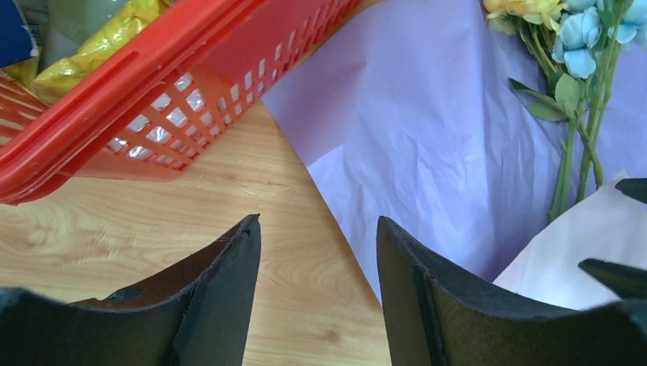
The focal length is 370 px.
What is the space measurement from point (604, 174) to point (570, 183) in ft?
0.161

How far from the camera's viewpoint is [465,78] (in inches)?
15.28

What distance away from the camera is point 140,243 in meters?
0.338

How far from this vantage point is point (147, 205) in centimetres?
34.3

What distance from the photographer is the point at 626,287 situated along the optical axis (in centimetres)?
26.1

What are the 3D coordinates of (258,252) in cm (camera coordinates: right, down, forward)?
(-2.5, 2.6, 14.0)

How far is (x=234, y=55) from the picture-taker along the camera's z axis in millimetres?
212

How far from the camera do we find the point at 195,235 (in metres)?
0.346

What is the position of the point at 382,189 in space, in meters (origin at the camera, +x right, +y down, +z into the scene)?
(0.058, 0.007, 0.361)

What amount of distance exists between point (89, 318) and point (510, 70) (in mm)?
474

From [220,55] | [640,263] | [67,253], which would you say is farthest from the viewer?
[640,263]

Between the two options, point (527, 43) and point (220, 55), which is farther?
point (527, 43)

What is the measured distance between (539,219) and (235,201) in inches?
12.68

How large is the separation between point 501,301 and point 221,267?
0.203 ft

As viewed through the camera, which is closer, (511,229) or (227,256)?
(227,256)

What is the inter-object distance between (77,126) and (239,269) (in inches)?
2.81

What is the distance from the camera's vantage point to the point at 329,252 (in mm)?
362

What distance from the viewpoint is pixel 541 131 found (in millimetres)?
412

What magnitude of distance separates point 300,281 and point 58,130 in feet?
0.887

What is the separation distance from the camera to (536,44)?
0.397 m

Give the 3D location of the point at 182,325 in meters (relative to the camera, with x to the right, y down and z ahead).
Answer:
(-0.024, 0.025, 0.063)

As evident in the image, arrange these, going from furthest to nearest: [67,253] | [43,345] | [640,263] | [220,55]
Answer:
[640,263] → [67,253] → [220,55] → [43,345]

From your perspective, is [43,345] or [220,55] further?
[220,55]
